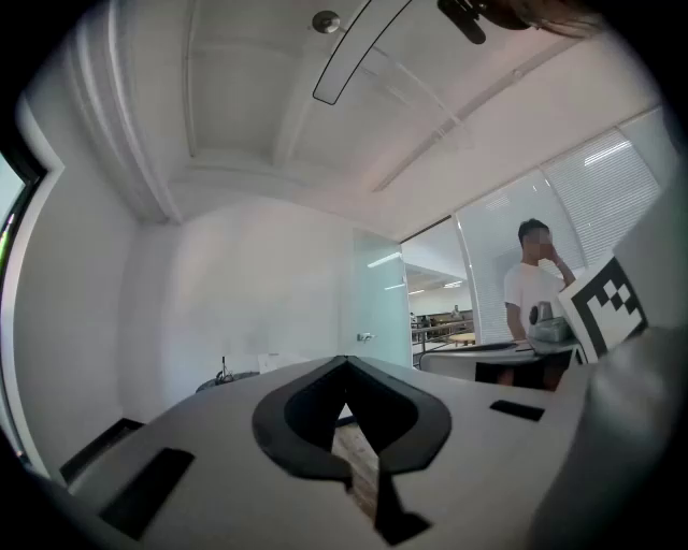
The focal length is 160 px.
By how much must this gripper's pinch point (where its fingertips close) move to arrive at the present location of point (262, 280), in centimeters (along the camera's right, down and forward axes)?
(-79.6, 0.2, 135.3)

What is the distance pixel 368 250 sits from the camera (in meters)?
2.076

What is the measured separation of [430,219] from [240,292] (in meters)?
2.447

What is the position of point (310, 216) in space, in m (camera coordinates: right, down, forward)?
(-0.423, -0.718, 1.890)

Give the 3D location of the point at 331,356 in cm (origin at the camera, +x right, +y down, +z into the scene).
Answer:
(-13.8, 85.0, 159.1)

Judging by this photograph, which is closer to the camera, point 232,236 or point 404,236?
point 232,236

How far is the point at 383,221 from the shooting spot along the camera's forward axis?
108.82 inches

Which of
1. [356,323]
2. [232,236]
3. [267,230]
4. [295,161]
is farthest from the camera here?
[295,161]

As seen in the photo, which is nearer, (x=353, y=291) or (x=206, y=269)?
(x=206, y=269)

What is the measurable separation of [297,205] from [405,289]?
183.5cm

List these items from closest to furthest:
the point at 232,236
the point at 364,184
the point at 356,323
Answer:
the point at 232,236
the point at 356,323
the point at 364,184

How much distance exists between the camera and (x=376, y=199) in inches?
111.24

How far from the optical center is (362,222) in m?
2.310

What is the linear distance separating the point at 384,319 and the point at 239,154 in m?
3.008

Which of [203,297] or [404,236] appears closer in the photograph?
[203,297]

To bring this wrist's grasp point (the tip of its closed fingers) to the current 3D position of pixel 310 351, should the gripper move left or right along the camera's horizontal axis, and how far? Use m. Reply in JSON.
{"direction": "left", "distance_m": 0.351}

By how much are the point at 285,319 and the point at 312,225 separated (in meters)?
1.119

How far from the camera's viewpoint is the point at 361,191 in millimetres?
2679

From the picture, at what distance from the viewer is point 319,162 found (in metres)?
2.248

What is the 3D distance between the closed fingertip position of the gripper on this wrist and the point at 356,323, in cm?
178.7

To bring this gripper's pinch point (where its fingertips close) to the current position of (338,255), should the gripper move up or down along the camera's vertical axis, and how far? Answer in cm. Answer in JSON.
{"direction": "up", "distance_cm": 29.6}

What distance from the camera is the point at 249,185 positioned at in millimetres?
1700

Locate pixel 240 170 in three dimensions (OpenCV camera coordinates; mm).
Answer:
(-1368, -1378, 1688)

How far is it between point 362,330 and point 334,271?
0.747m

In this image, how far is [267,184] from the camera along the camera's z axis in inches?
72.14

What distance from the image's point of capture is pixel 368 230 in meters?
2.159

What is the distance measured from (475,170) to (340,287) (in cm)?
228.5
